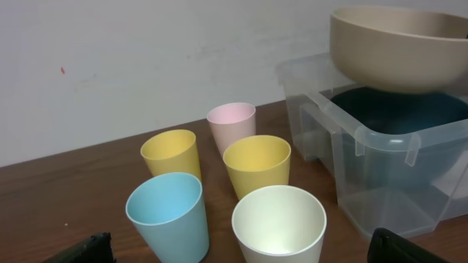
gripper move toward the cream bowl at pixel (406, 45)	15.2 centimetres right; 5.1 centimetres up; 18.0 centimetres forward
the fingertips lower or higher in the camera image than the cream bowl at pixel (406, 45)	lower
